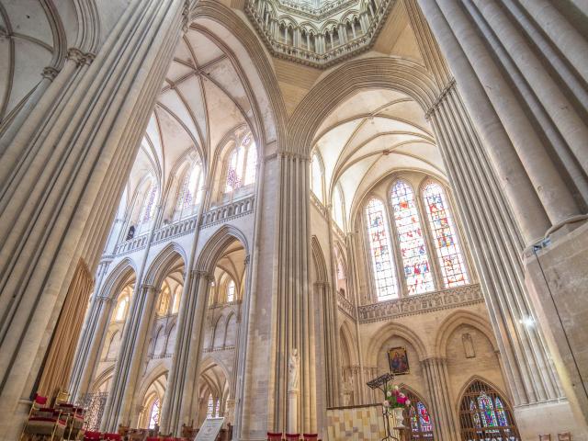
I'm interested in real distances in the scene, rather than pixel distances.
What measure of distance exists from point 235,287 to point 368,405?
10.9m

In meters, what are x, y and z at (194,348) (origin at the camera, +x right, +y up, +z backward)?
(-3.23, -4.16, -11.95)

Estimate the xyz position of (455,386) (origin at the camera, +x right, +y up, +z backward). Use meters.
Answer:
(6.38, -6.56, -14.56)

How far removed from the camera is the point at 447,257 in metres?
16.9

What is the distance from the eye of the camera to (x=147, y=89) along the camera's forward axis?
661 cm

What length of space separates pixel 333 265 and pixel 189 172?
822 cm

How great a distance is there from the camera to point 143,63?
6.38 m

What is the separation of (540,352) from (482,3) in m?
5.48

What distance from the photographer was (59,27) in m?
6.73

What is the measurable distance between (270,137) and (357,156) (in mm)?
5825

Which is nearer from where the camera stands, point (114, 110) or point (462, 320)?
point (114, 110)

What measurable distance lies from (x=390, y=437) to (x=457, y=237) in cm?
1170

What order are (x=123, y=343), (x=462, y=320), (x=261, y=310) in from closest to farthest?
(x=261, y=310) < (x=123, y=343) < (x=462, y=320)

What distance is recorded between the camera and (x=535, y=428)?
19.1 ft

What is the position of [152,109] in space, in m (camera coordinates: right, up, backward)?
(-2.65, 2.07, -6.87)

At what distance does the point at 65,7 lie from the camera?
6.70 meters

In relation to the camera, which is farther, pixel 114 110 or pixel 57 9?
pixel 57 9

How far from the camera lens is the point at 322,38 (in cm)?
1482

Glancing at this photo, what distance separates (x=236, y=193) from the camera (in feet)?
50.1

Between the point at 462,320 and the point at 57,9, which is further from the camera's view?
the point at 462,320

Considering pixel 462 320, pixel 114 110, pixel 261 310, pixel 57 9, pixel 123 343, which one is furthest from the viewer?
pixel 462 320

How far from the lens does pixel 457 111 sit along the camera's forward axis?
9578 mm

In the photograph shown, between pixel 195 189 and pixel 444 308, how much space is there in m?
12.2
